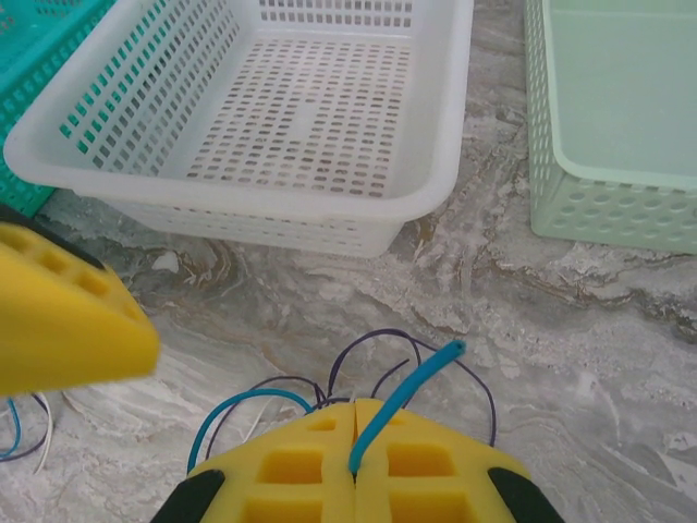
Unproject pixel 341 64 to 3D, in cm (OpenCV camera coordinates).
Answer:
(-0.9, -20.0, 43.0)

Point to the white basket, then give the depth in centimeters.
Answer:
(359, 213), 20.6 centimeters

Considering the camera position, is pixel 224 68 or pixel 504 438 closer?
pixel 504 438

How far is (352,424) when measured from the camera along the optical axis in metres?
0.080

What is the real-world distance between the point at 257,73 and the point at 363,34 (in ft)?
0.405

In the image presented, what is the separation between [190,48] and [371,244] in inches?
10.43

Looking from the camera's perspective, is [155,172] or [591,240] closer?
[591,240]

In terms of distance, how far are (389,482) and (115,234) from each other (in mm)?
346

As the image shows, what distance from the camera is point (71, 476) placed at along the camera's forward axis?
249mm

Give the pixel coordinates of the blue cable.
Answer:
(396, 398)

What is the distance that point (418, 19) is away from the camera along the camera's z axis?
43.7 cm

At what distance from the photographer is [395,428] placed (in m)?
0.078

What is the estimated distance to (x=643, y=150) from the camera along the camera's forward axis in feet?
1.148

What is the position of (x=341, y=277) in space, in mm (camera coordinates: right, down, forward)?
(-6, 11, 309)

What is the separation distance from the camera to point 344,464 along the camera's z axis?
2.58 inches

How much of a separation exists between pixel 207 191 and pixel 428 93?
0.193 metres

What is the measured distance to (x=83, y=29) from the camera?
32.5 centimetres

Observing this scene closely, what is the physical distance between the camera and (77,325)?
0.415 ft

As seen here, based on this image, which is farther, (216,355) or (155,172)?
(155,172)
